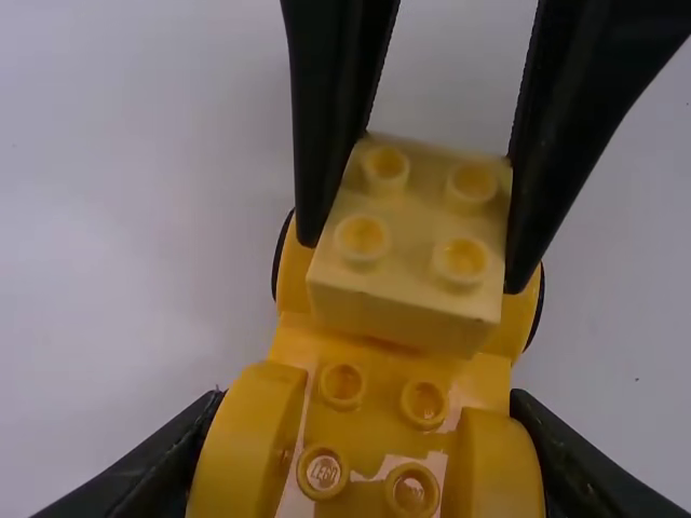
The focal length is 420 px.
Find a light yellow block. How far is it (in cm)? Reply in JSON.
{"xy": [406, 270], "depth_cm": 7.2}
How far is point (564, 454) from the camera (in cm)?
6.6
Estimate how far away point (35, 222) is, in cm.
12.6
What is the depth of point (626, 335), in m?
0.12
